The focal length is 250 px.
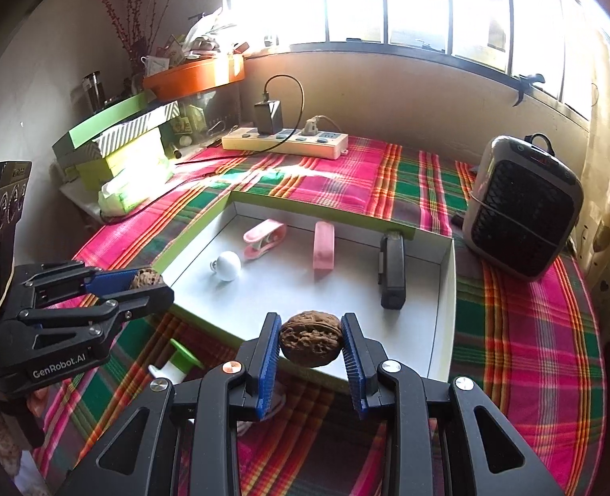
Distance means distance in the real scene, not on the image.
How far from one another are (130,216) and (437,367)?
435 mm

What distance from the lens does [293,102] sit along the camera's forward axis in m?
0.55

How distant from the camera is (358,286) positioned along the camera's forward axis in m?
0.21

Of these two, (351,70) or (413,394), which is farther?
(351,70)

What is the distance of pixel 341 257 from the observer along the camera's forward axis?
0.759ft

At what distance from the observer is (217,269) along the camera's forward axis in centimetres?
20.5

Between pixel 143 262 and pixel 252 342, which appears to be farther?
pixel 143 262

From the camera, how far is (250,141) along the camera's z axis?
44.4 cm

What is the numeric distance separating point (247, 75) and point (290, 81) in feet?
0.44

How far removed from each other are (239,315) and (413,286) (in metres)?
0.15

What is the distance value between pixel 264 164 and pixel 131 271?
30.0 cm

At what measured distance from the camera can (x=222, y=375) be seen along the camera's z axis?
0.07m

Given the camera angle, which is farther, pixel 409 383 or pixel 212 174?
pixel 212 174

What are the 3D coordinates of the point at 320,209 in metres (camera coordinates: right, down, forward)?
(0.015, -0.037, 0.237)

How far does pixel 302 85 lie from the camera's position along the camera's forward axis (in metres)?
0.52

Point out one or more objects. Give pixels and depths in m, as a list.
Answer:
- white tray (444, 310): 0.166 m

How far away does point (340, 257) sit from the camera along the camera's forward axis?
0.759 ft

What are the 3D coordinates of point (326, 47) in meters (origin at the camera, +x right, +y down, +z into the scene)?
(0.047, -0.470, 0.435)
